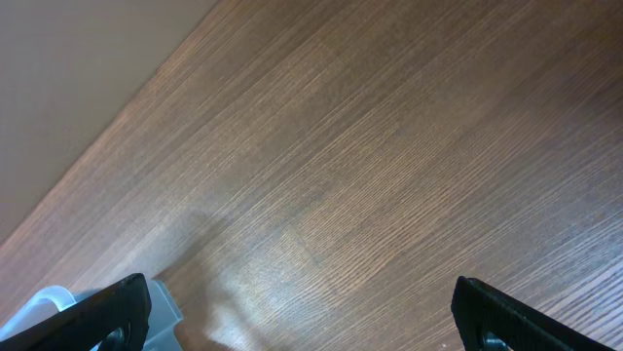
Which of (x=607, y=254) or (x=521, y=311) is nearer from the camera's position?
(x=521, y=311)

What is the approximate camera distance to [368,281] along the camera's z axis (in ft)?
1.110

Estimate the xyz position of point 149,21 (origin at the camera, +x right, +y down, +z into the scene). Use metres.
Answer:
(-0.192, -0.183, 0.377)

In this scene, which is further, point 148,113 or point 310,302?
point 148,113

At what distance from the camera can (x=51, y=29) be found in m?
0.312

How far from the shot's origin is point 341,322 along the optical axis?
0.342 m

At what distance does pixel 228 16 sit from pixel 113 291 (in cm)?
41.7

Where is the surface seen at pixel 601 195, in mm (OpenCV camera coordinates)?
(270, 20, 289)

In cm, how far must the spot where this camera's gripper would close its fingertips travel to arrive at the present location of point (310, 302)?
28.0

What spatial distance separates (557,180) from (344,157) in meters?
0.208

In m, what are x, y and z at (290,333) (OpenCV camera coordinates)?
(-0.020, 0.180, 0.356)

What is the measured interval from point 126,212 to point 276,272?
0.233 metres

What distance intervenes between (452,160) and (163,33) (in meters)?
0.381

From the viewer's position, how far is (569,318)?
28.7cm

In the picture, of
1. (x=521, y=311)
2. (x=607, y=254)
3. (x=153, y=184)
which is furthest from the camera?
(x=153, y=184)

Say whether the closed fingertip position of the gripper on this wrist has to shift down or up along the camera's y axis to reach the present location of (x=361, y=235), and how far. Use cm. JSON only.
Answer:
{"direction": "down", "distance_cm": 3.2}

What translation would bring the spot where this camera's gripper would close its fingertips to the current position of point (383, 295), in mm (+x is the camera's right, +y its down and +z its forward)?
(79, 93, 238)

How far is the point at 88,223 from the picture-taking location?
44.9cm

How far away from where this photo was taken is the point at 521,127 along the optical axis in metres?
0.311

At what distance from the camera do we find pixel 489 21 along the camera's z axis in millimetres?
328

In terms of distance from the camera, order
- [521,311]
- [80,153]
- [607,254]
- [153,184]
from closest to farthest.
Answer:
1. [521,311]
2. [607,254]
3. [153,184]
4. [80,153]

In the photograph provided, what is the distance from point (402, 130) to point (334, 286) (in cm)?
18.6

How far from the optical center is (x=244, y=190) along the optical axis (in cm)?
38.7

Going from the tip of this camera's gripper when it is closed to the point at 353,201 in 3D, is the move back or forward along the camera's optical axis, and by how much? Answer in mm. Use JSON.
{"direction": "forward", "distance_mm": 255}

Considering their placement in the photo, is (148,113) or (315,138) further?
(148,113)

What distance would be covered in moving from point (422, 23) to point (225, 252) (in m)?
0.349

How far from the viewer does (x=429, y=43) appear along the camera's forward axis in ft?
1.124
